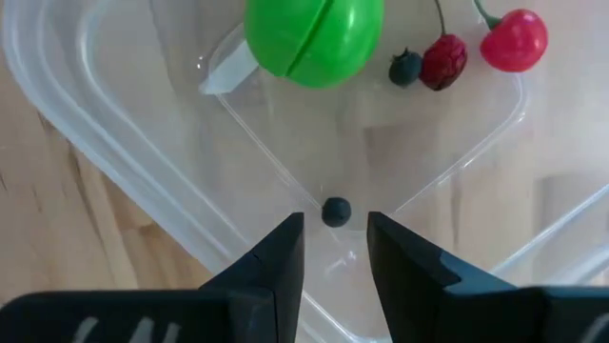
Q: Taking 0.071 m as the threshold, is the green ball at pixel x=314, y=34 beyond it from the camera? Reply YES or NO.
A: YES
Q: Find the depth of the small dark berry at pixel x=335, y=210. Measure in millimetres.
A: Estimated at 163 mm.
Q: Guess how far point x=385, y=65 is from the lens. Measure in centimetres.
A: The camera is 15.1 cm from point x=385, y=65.
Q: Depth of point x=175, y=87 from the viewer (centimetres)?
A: 14.7 cm or so.
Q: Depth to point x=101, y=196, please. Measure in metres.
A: The camera is 0.157 m from point x=101, y=196.
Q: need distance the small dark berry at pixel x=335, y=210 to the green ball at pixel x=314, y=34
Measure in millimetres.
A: Best guess: 88 mm.
